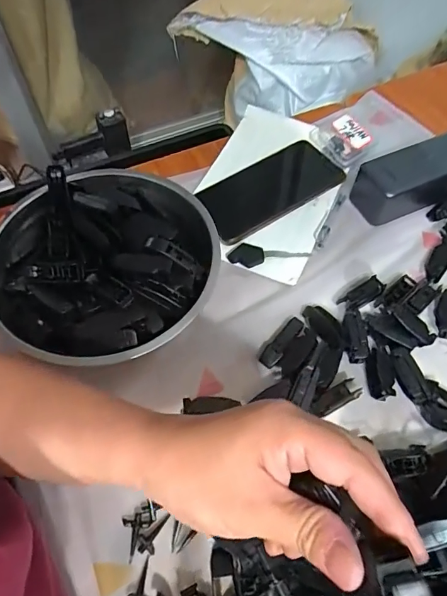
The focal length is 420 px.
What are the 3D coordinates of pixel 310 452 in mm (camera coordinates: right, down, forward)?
(37, 66, 180)

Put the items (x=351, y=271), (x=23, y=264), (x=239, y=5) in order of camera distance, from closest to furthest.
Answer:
(x=23, y=264) < (x=351, y=271) < (x=239, y=5)

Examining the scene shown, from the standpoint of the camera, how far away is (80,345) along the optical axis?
33.0 cm

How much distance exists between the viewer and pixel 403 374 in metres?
0.37

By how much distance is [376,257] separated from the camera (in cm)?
43.3

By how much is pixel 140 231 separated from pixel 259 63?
0.78m

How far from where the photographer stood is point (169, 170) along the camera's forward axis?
495 mm

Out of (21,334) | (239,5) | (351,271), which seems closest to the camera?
(21,334)

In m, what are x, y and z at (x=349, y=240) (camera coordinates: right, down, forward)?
(0.131, -0.060, 0.444)

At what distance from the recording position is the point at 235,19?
3.103ft

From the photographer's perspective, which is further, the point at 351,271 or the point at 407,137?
the point at 407,137

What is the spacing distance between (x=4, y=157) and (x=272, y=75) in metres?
0.91

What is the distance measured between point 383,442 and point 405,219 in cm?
24.1

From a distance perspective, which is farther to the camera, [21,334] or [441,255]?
[441,255]

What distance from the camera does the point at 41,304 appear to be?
0.35 m

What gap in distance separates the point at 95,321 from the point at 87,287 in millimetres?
32

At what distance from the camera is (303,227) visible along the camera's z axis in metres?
0.45

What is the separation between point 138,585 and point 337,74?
1051 millimetres

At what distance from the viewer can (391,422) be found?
0.36 meters

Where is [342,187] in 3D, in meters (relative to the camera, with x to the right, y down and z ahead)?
(0.133, -0.124, 0.476)

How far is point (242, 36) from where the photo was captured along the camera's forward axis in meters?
0.96

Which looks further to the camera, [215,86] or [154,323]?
[215,86]
